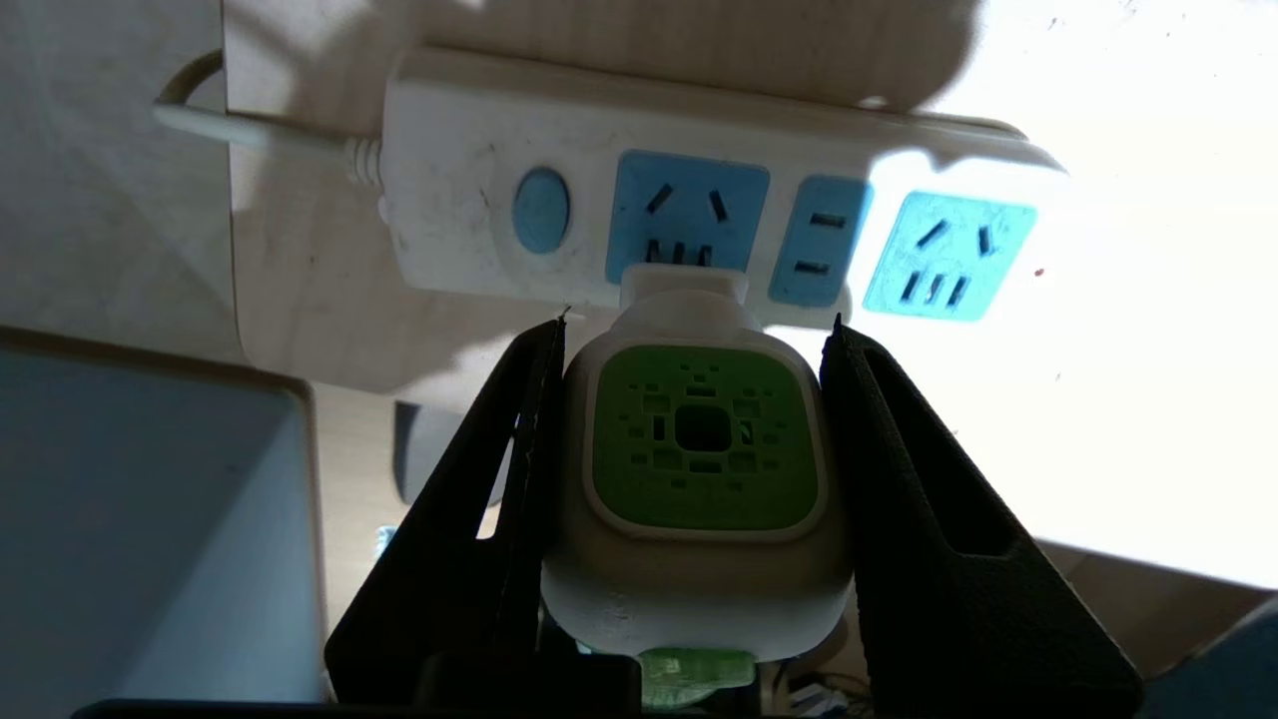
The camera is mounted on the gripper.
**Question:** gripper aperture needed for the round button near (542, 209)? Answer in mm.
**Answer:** Maybe 13 mm.

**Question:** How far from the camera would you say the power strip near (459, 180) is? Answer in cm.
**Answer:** 14.4 cm, roughly.

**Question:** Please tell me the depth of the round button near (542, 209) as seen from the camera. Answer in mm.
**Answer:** Estimated at 144 mm.

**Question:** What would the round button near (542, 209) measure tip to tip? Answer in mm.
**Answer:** Somewhere around 20 mm.

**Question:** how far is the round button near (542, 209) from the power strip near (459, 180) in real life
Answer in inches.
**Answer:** 0.8 in or so.

